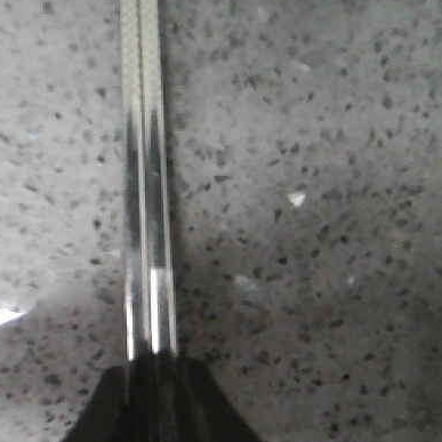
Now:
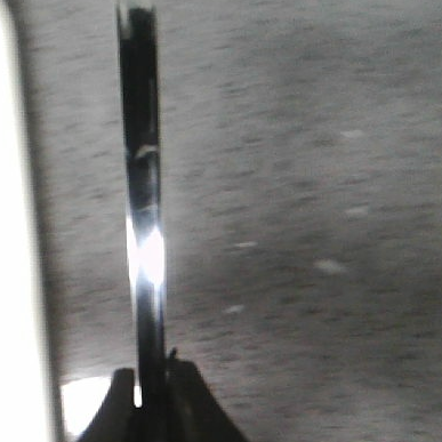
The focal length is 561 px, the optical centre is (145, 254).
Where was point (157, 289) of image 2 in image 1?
moved
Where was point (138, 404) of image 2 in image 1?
on the gripper
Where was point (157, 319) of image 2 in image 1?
moved
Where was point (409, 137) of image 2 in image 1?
[377, 76]
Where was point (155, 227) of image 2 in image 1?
moved
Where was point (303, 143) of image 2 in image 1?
[205, 84]
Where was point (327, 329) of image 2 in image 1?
[239, 384]
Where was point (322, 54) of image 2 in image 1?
out of view
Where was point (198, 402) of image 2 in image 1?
on the gripper
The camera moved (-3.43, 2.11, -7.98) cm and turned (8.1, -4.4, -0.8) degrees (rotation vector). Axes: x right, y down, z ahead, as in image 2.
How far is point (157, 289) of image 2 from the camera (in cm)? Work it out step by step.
Match in image 1: it moved, so can't triangulate
Estimated depth ≈ 9.5 cm
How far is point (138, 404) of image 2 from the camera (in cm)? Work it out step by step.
Match in image 1: it moves with the camera, so can't triangulate
Estimated depth ≈ 9.7 cm
